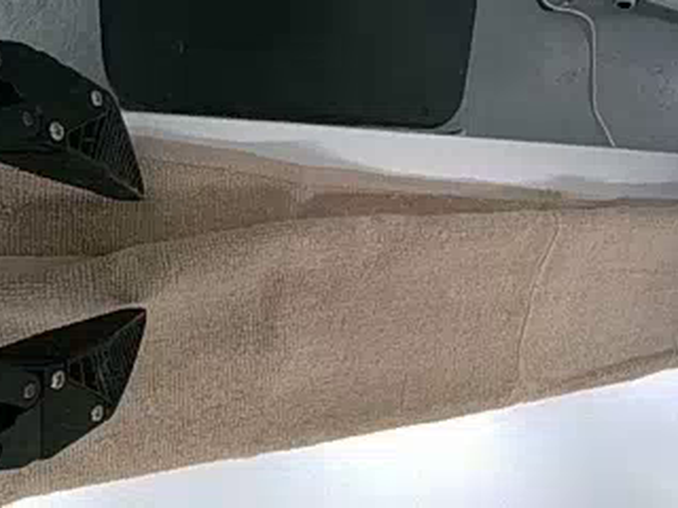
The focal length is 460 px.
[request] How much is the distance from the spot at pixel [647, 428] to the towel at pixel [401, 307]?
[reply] about 35.5 cm
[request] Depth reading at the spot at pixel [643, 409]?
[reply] about 46.2 cm
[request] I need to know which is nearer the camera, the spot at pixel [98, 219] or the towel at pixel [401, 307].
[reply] the spot at pixel [98, 219]
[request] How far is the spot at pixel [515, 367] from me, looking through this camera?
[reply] about 34.5 cm
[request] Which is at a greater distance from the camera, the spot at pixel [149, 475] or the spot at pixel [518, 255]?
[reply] the spot at pixel [518, 255]
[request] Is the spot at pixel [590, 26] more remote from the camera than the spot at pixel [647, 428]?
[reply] yes
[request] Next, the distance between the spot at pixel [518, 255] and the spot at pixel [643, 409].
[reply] about 27.1 cm
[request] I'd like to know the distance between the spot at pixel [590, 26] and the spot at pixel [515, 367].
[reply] about 141.3 cm
